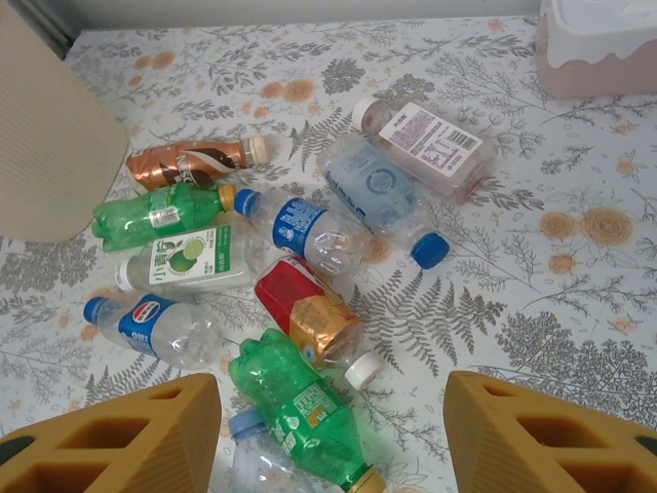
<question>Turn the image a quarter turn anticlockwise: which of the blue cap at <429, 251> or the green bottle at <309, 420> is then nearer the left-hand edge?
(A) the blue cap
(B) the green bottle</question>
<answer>A</answer>
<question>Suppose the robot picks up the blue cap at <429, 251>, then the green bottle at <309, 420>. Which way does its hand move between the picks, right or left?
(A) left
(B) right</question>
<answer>A</answer>
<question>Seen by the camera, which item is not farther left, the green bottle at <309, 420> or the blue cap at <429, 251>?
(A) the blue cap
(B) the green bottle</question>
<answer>A</answer>
